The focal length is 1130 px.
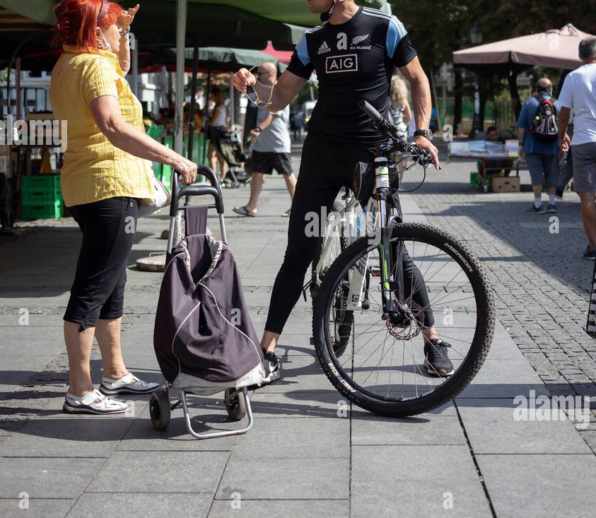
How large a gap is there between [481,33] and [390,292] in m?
32.3

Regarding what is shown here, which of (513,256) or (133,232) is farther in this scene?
(513,256)

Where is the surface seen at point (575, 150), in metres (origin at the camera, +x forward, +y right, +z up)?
(10.28, 2.54, 0.99)

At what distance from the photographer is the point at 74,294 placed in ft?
16.8

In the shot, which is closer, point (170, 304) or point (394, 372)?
point (170, 304)

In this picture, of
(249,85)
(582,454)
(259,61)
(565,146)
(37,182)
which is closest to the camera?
(582,454)

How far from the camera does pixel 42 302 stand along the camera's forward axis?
820 cm

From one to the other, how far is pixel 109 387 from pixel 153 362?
76cm

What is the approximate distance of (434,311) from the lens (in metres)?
5.69

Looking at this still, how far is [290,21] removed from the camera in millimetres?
12958

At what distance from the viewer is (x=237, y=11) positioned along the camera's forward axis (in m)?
12.6

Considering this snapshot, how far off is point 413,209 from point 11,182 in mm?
5915

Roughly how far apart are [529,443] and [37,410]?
224 centimetres

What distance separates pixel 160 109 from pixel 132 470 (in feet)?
98.7

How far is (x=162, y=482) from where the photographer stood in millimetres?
4148

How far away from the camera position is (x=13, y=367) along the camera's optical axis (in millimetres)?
6128

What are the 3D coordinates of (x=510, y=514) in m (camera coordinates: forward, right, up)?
(3.72, 0.70, -0.84)

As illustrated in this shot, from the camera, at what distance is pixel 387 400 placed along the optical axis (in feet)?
16.4

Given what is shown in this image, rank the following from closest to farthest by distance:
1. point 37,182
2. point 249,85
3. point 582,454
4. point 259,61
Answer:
point 582,454 < point 249,85 < point 37,182 < point 259,61

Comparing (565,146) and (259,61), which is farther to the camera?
(259,61)

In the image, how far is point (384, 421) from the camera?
4.95 meters

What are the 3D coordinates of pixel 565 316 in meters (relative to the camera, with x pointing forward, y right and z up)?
(7.53, 1.80, -0.39)

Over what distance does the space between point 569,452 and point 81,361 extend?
2.17 m
